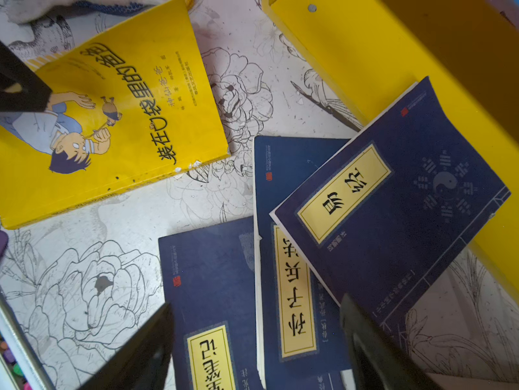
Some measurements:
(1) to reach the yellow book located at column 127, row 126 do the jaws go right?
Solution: nope
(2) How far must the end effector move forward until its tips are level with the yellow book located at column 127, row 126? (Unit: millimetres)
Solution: The yellow book located at column 127, row 126 is 147 millimetres ahead.
